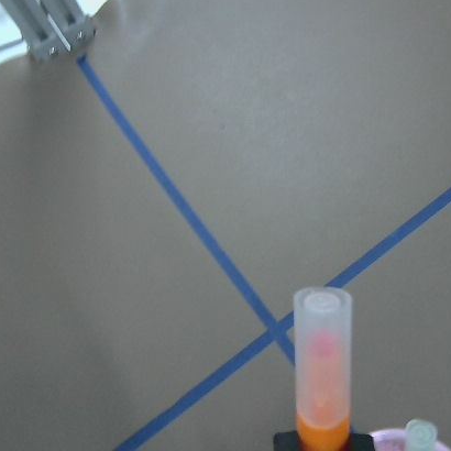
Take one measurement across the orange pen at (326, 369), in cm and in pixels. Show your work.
Real size ≈ 2.1 cm
Edge pixels: (296, 369), (350, 369)
Apparent size = 350 - 296 = 54 px
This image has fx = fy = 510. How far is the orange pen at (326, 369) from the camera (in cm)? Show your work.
Depth = focal length · real size / apparent size = 510 · 2.1 / 54 = 19.8 cm
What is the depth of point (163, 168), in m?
0.480
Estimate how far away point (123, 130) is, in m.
0.502
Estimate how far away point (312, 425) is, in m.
0.200
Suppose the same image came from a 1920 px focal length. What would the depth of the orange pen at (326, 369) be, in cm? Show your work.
Depth = focal length · real size / apparent size = 1920 · 2.1 / 54 = 74.7 cm
